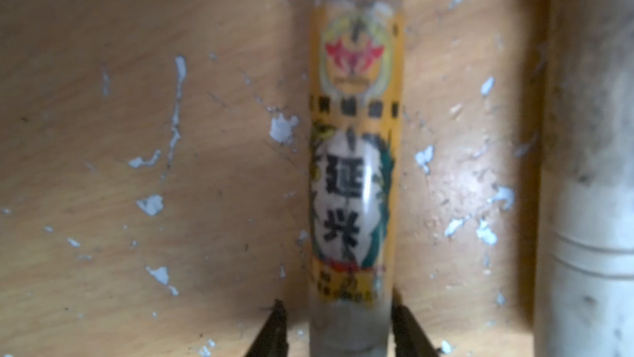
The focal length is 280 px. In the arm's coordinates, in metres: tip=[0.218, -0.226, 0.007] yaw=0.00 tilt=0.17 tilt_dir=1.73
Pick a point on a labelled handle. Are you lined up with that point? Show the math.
Labelled handle: pixel (353, 151)
Going straight down, the gripper lands at: (335, 319)
Gap right in the picture ≈ 0.005 m
Gap up in the picture ≈ 0.060 m
Picture right, in the arm's axes = (cos(yaw), sin(yaw)) = (cos(0.00), sin(0.00)) = (1.000, 0.000)
Picture up, in the arm's axes = (-sin(yaw), cos(yaw)) = (0.000, 1.000)
Move = gap right * picture right + gap up * picture up = 0.005 * (1.000, 0.000) + 0.060 * (0.000, 1.000) = (0.005, 0.060) m
Target = tip + move = (0.218, -0.226) + (0.005, 0.060) = (0.223, -0.166) m
Length of the move = sqrt(0.005^2 + 0.060^2) = 0.060 m
Lined up (within 0.02 m)? 0.060 >= 0.02, so no
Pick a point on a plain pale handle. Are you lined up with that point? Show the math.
Plain pale handle: pixel (611, 211)
Going straight down, the gripper lands at: (335, 319)
Gap right in the picture ≈ 0.059 m
Gap up in the picture ≈ 0.049 m
Picture right, in the arm's axes = (cos(yaw), sin(yaw)) = (cos(0.00), sin(0.00)) = (1.000, 0.000)
Picture up, in the arm's axes = (-sin(yaw), cos(yaw)) = (0.000, 1.000)
Move = gap right * picture right + gap up * picture up = 0.059 * (1.000, 0.000) + 0.049 * (0.000, 1.000) = (0.059, 0.049) m
Target = tip + move = (0.218, -0.226) + (0.059, 0.049) = (0.277, -0.177) m
Length of the move = sqrt(0.059^2 + 0.049^2) = 0.077 m
Lined up (within 0.02 m)? 0.077 >= 0.02, so no
